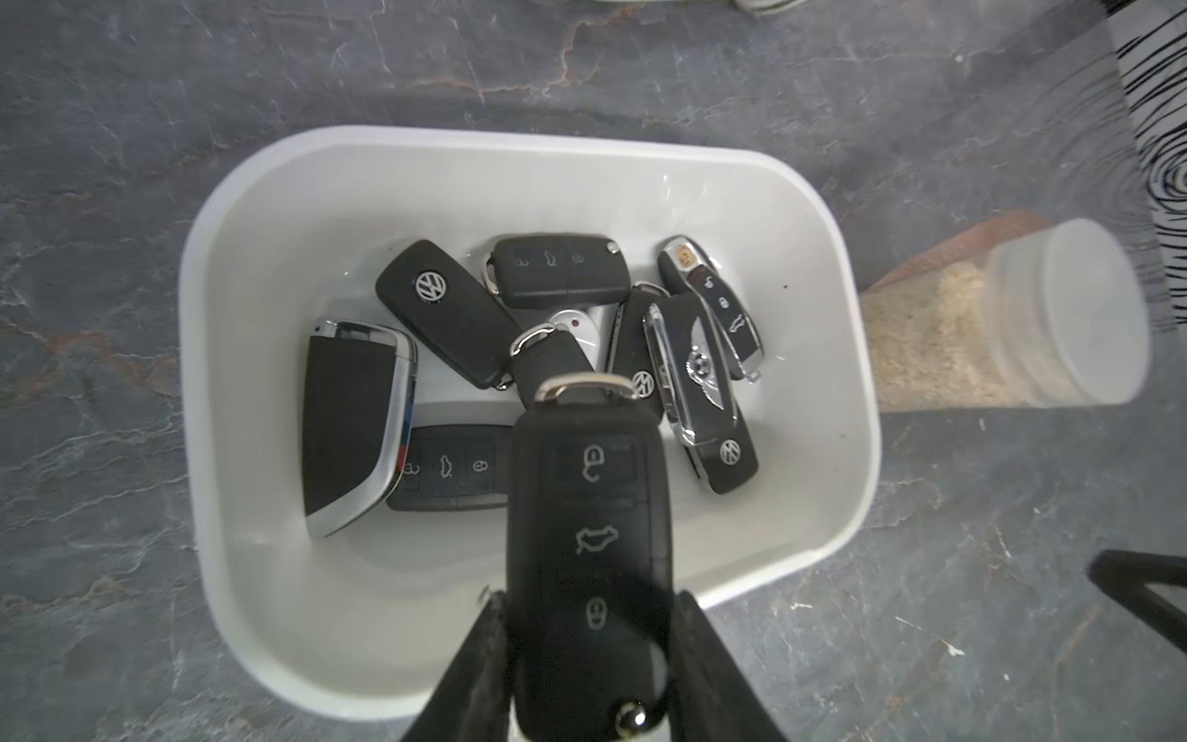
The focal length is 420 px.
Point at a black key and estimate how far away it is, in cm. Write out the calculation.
Location: (426, 287)
Opposite edges: (393, 260), (506, 363)
Apparent size = sqrt((506 - 393)^2 + (363 - 260)^2) = 153 px
Physical size: about 6.2 cm
Distance from the camera = focal length * physical size / apparent size = 420 * 6.2 / 153 = 17.0 cm
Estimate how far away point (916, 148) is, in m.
0.322
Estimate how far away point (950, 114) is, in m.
0.341
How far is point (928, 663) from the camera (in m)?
0.269
